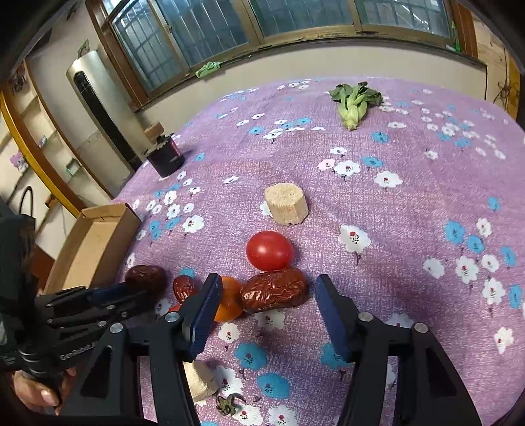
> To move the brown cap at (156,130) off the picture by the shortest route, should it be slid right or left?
Left
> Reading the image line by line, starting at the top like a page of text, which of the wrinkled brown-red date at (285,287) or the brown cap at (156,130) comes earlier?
The brown cap
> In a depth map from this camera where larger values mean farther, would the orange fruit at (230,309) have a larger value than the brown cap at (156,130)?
No
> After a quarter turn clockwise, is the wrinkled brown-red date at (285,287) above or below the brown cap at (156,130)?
Below
